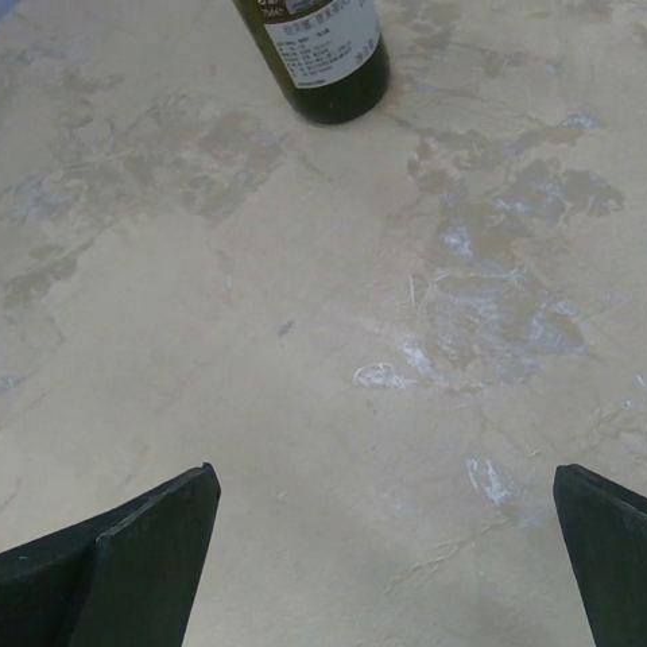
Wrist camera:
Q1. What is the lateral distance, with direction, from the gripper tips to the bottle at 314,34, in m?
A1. 0.038 to the left

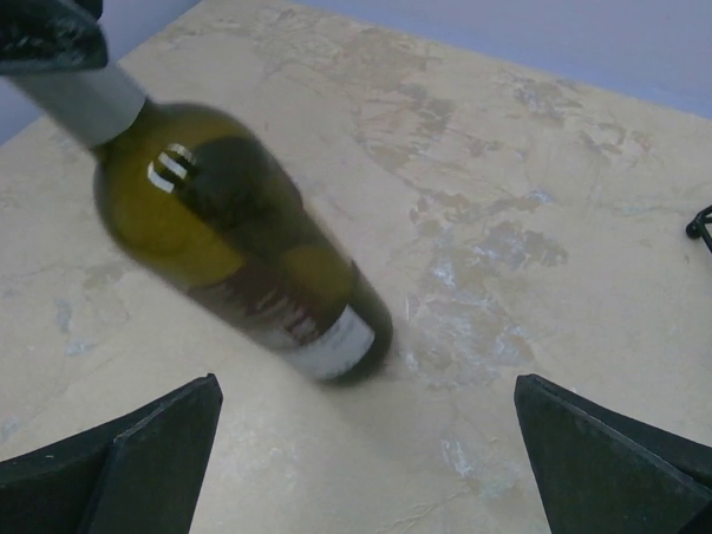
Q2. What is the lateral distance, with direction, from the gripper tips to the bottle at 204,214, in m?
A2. 0.057 to the left

